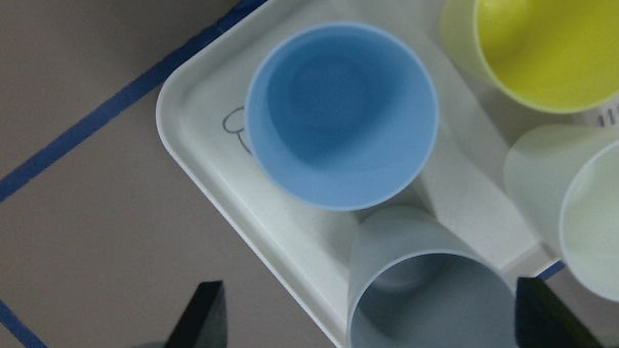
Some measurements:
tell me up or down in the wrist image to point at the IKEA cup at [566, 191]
up

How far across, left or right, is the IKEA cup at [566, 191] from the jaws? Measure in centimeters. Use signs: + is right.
8.6

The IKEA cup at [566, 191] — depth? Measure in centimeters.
19.8

